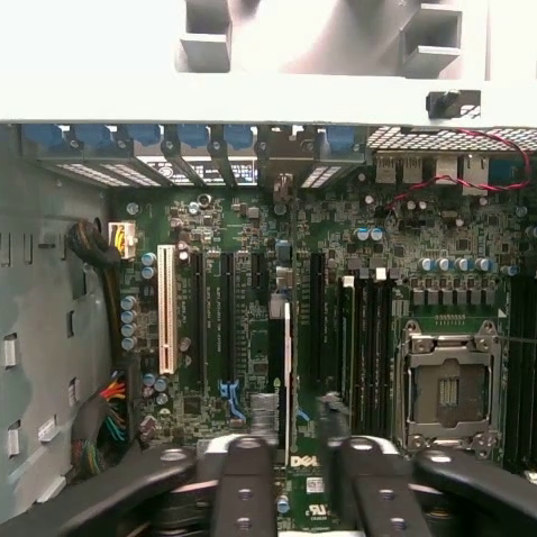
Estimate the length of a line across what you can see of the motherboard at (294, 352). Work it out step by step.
Physical size: about 27.6 cm
Edge pixels: (140, 366), (531, 331)
Size in the image = sqrt((531 - 140)^2 + (366 - 331)^2) = 393 px
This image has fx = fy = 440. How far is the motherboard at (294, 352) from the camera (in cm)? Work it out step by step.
Distance from the camera = focal length * physical size / size in the image = 440 * 27.6 / 393 = 30.9 cm
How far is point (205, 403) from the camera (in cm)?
30.9
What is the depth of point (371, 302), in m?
0.30
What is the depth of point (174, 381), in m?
0.31
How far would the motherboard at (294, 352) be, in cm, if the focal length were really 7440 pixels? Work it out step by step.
Distance from the camera = focal length * physical size / size in the image = 7440 * 27.6 / 393 = 522.5 cm
